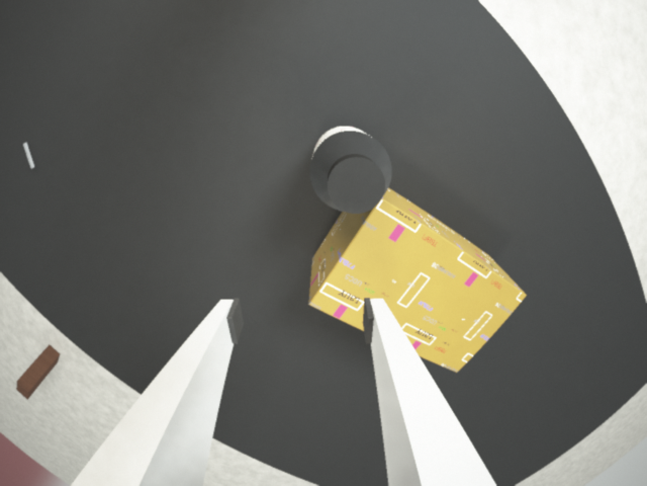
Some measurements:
**Question:** Range to the bottle located at (351, 172)?
A) 29.7 centimetres B) 9.2 centimetres C) 53.3 centimetres D) 16.6 centimetres
**Answer:** D

**Question:** Which lies at the greater depth: the box located at (413, 279) or the spot at pixel (7, 303)?
A) the spot at pixel (7, 303) B) the box located at (413, 279)
**Answer:** A

**Question:** What depth would a depth sensor at the camera report for the spot at pixel (161, 86)?
A) 12.0 centimetres B) 25.6 centimetres
**Answer:** B

**Question:** Distance of the spot at pixel (259, 200) from the lens?
A) 29.9 centimetres B) 62.1 centimetres
**Answer:** A

**Question:** Depth reading at the spot at pixel (449, 206)?
A) 55.9 centimetres B) 16.0 centimetres C) 8.5 centimetres D) 29.9 centimetres
**Answer:** D

**Question:** In this picture, how far from the camera is the spot at pixel (411, 90)?
A) 12.4 centimetres B) 54.1 centimetres C) 25.9 centimetres
**Answer:** C

